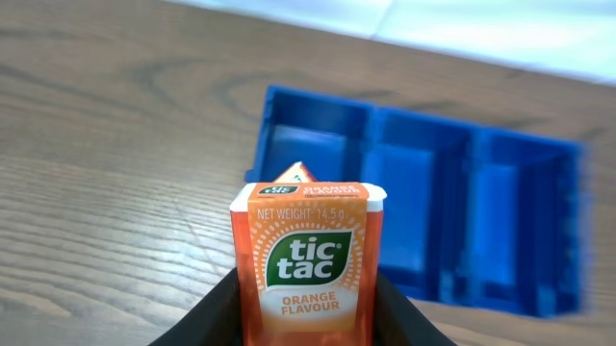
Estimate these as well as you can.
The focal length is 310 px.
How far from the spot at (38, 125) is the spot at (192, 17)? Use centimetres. 20.1
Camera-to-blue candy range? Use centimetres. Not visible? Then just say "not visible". not visible
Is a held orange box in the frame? yes
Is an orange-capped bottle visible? no
